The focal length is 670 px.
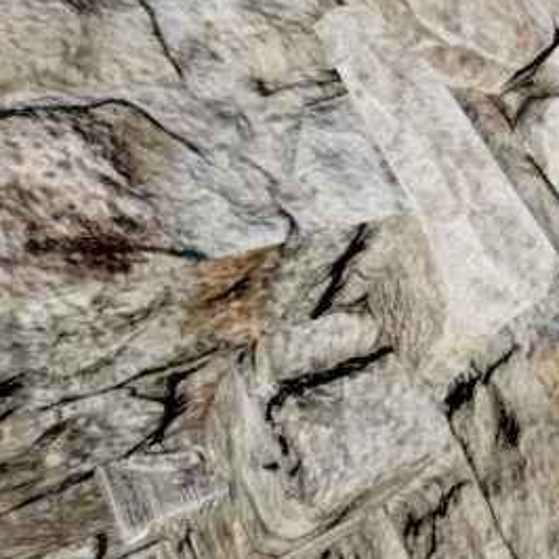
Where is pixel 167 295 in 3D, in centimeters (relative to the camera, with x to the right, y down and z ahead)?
(-16, 3, 109)

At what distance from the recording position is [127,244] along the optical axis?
3.46ft

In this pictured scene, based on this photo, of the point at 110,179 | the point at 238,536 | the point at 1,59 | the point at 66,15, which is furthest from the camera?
the point at 238,536

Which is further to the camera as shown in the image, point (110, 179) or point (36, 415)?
point (36, 415)

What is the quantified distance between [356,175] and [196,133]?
0.91ft

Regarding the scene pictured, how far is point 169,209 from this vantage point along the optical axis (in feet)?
3.61

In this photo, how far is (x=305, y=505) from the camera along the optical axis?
1.24 meters

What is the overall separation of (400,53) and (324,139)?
266mm

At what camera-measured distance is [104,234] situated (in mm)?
1056

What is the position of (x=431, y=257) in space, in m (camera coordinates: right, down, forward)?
(0.28, -0.04, 1.18)

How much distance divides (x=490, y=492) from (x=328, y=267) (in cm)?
54

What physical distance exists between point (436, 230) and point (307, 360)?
0.38m

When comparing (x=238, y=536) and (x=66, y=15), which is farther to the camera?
(x=238, y=536)

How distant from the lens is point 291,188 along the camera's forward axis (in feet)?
3.84

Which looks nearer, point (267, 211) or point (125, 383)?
point (267, 211)

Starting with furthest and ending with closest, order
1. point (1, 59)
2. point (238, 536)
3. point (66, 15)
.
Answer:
1. point (238, 536)
2. point (66, 15)
3. point (1, 59)

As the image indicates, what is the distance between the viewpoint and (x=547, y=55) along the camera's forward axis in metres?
1.43

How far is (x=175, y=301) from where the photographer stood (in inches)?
44.0

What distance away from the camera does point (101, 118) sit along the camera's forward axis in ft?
3.83

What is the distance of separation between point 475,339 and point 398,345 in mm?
226

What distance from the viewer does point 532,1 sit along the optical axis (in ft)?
4.65

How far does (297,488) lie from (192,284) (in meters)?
0.44

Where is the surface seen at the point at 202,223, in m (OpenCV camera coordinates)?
(-0.11, -0.08, 1.10)
